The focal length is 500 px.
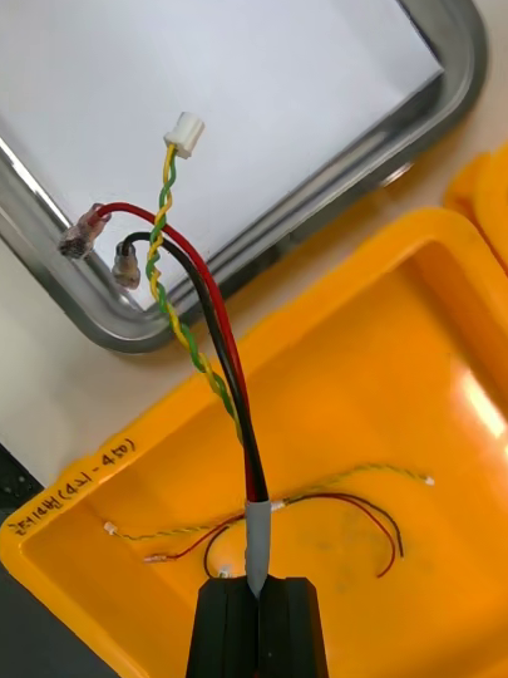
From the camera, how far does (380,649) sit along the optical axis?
1.172 feet

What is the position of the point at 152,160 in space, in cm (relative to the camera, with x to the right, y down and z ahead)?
(-5.7, -10.1, 28.2)

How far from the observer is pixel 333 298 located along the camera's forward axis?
232 millimetres

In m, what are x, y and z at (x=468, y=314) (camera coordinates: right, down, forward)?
(0.116, -0.013, 0.267)

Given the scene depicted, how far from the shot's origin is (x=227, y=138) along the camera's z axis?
277mm

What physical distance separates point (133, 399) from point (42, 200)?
0.431 ft

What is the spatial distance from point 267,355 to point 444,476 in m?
0.166

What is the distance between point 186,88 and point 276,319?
5.52 inches

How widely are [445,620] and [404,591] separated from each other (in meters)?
0.041

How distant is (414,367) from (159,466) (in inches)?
6.96

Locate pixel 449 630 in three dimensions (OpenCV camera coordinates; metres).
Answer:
(0.143, 0.213, 0.351)

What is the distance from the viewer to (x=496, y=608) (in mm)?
346

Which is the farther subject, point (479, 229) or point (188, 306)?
point (188, 306)

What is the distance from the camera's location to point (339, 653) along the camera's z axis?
35.9cm

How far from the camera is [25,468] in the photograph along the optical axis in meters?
0.335

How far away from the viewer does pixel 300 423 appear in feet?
1.040

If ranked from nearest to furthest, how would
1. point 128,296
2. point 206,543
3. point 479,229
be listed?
1. point 479,229
2. point 128,296
3. point 206,543

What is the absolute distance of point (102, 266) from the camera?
297 mm

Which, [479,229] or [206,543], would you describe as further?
[206,543]

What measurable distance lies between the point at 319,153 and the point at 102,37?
0.431ft

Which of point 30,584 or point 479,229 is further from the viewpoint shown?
point 30,584

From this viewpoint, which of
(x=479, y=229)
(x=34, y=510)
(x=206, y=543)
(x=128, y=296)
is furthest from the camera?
(x=206, y=543)

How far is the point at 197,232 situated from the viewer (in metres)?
0.291
